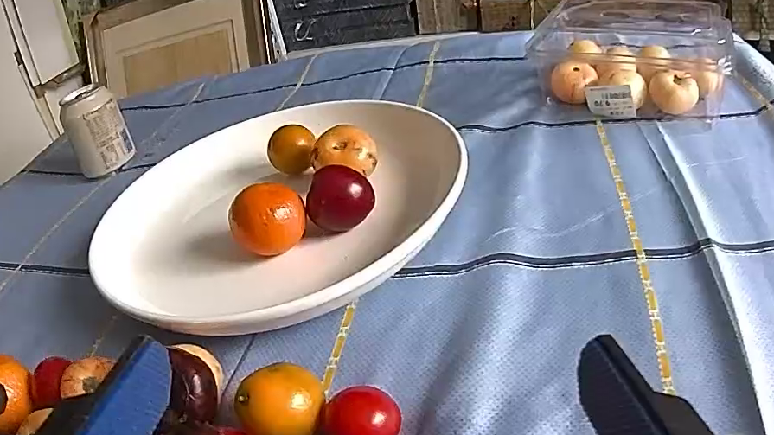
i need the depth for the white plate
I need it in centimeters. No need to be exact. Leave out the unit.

34

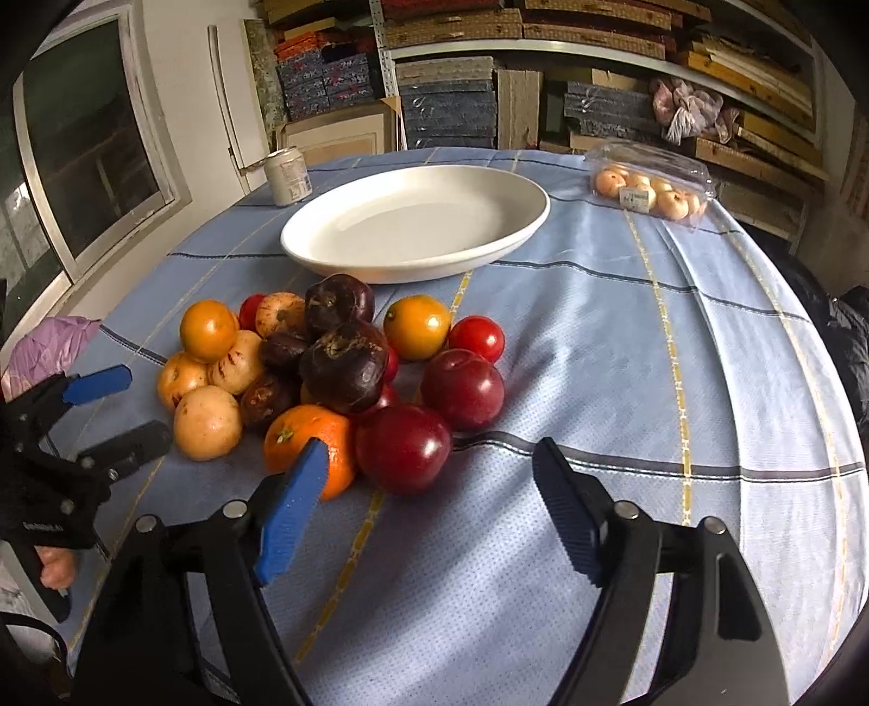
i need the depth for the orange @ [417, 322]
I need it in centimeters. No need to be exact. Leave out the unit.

18

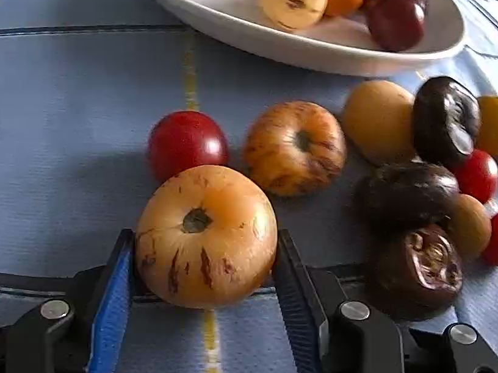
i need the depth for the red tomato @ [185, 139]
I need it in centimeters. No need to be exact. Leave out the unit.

14

